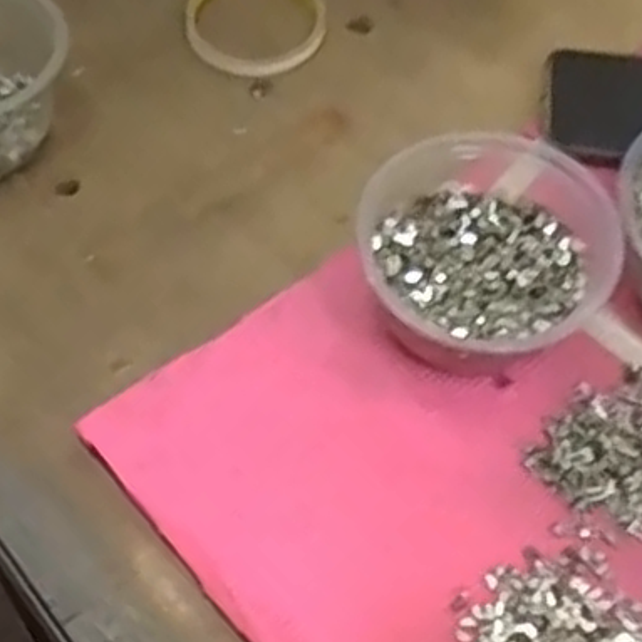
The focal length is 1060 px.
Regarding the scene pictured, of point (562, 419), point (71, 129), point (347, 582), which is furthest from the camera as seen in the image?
point (71, 129)

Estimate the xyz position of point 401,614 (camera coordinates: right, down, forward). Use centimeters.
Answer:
(3.3, 12.1, 43.6)

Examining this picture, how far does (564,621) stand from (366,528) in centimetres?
8.8

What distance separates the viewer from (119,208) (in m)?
0.561

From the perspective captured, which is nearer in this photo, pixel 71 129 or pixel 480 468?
pixel 480 468

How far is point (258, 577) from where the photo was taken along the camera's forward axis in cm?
44.3

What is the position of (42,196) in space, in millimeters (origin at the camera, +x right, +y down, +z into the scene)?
(-149, -67, 563)

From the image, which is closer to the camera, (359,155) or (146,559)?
(146,559)

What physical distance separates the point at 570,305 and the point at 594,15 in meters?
0.253

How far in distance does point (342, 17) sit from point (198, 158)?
142mm

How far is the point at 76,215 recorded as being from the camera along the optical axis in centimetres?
56.0

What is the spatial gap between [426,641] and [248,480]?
102mm

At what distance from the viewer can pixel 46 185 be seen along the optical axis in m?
0.566

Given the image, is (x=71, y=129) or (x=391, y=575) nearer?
(x=391, y=575)

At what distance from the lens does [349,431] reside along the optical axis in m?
0.487

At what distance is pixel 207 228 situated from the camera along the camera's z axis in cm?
55.0

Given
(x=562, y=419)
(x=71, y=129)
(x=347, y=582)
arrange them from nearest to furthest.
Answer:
(x=347, y=582) < (x=562, y=419) < (x=71, y=129)

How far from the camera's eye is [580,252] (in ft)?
1.638

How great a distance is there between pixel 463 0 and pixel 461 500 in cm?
32.7

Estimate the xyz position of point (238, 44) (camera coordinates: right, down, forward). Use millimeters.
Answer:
(-49, -160, 635)

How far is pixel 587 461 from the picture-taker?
474mm

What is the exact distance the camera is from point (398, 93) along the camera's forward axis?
2.019ft

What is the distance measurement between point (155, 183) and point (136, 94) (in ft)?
0.200
